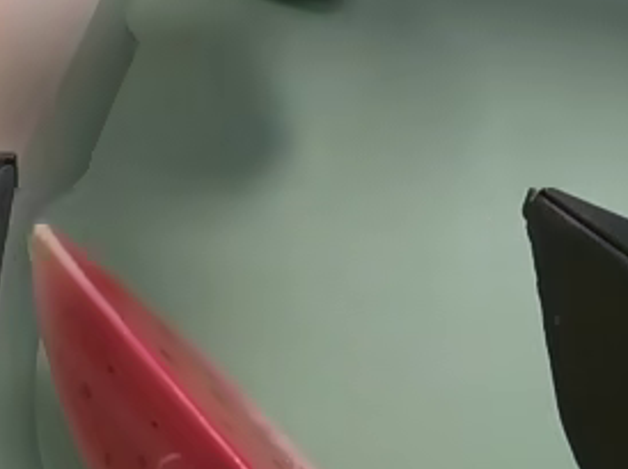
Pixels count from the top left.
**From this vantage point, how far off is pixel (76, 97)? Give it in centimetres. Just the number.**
32.0

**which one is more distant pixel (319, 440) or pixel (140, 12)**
pixel (140, 12)

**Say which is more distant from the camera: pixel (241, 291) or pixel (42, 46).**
pixel (42, 46)

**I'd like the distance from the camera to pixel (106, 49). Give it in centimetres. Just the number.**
33.0

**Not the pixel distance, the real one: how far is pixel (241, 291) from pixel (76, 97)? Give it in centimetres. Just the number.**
9.8

